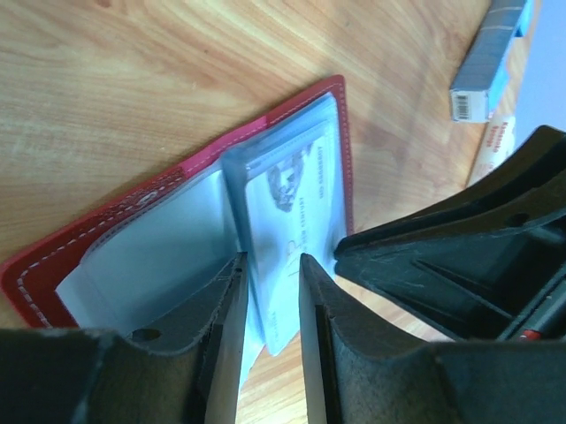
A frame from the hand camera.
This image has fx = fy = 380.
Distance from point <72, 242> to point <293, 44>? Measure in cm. approximately 11.5 centimetres
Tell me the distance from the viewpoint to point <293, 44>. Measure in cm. approximately 16.0 centimetres
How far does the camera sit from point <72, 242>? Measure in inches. approximately 4.0 inches
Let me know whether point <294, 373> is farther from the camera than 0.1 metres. yes
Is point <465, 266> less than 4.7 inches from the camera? no
